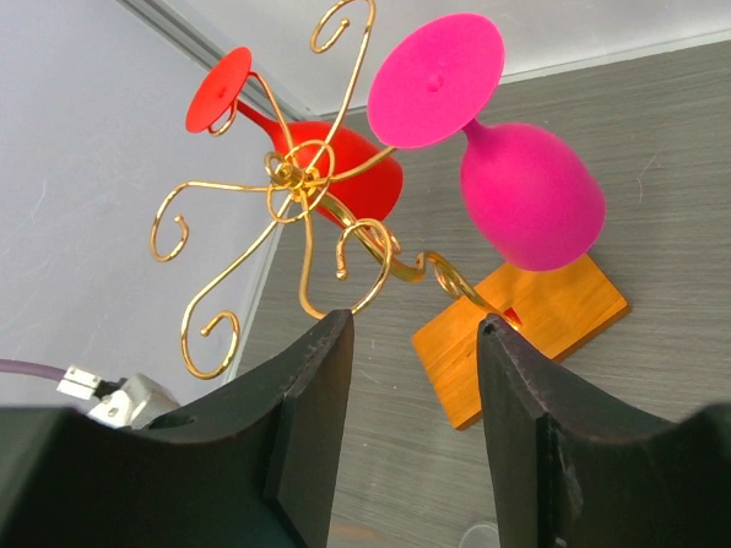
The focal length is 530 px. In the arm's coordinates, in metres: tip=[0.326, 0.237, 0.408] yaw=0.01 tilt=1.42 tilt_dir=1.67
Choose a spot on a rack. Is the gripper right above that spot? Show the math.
Rack: at (301, 193)
Where the gripper would land: (671, 479)
Error right in the image ≈ -0.124 m
Error up in the image ≈ 0.138 m
Image right, in the arm's axes = (cos(yaw), sin(yaw)) = (cos(0.01), sin(0.01)) = (1.000, 0.010)
Image up, in the arm's axes = (-sin(yaw), cos(yaw)) = (-0.010, 1.000)
Move = error right × image right + error up × image up = -0.124 × (1.000, 0.010) + 0.138 × (-0.010, 1.000) = (-0.125, 0.137) m
Target = tip + move = (0.326, 0.237) + (-0.125, 0.137) = (0.201, 0.374) m
Length of the move = √((-0.125)² + 0.137²) = 0.185 m
Lined up (within 0.02 m)? 0.185 ≥ 0.02, so no
